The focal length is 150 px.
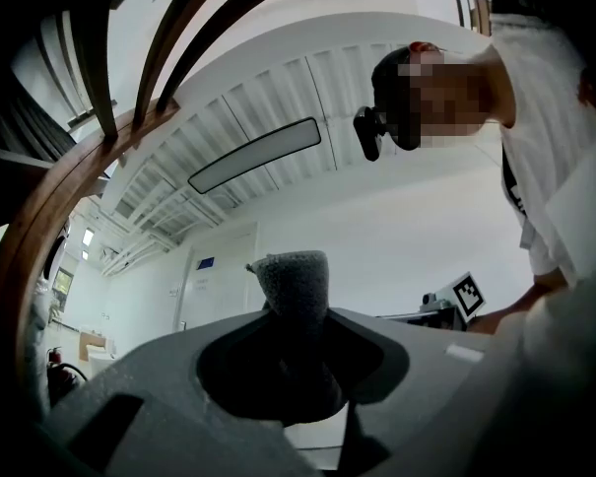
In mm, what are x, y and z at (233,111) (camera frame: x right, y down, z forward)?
(-586, -1145, 1039)

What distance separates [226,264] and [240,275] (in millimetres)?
269

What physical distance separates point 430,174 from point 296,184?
4.950ft

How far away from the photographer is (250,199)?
6.289 ft

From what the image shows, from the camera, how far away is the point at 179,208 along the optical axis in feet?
5.699

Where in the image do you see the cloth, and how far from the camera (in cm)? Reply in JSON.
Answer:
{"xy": [293, 284], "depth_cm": 8.2}

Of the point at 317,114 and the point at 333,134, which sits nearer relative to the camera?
the point at 317,114

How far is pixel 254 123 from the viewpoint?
3.823ft

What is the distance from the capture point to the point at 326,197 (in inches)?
56.83

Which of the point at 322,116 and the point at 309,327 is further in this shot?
the point at 322,116

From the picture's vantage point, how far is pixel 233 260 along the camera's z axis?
143.6cm

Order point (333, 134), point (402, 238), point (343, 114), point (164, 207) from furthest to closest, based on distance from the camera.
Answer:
point (164, 207) → point (333, 134) → point (343, 114) → point (402, 238)

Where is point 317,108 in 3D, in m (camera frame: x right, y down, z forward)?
(0.174, -1.182, 1.087)

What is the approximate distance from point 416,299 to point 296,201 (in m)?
1.366

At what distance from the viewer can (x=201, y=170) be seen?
1122mm

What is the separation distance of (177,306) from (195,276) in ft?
1.421

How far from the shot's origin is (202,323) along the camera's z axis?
3.862 ft

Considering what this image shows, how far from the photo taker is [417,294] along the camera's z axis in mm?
751
